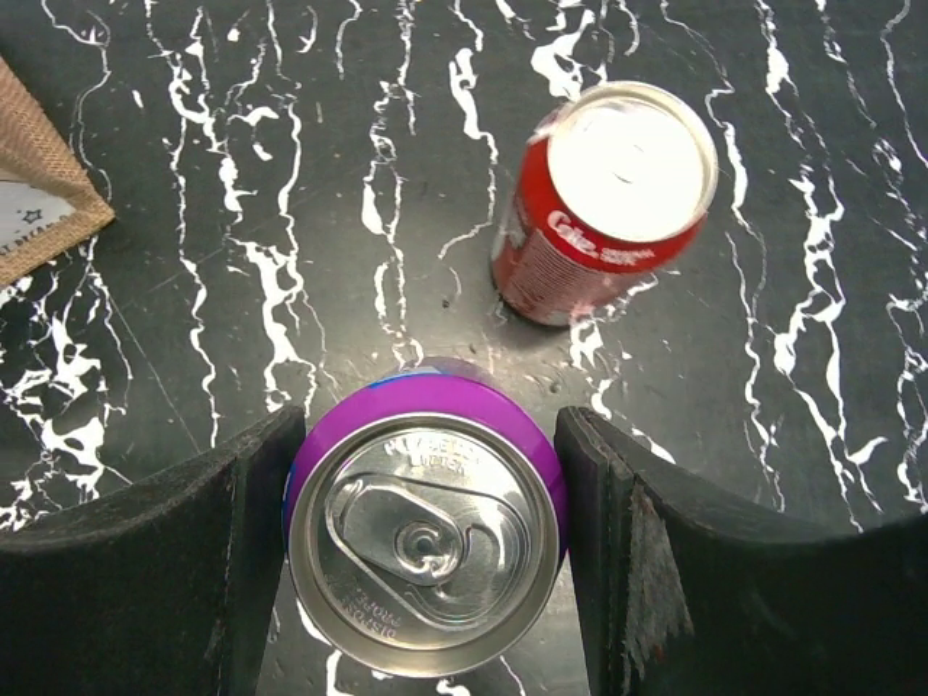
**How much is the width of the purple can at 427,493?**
5.9 cm

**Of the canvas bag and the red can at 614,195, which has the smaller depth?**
The red can

